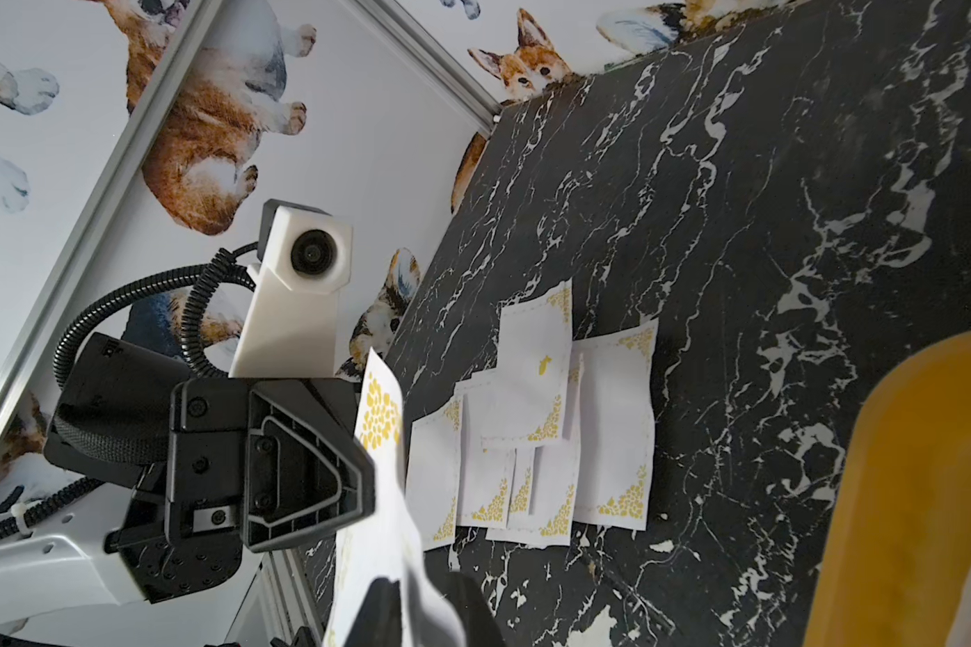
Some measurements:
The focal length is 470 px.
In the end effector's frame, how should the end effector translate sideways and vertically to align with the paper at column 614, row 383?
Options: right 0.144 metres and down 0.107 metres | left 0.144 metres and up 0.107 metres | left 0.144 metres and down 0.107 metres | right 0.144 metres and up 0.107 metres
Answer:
right 0.144 metres and down 0.107 metres
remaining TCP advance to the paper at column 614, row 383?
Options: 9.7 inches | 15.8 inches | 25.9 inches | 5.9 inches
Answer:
9.7 inches
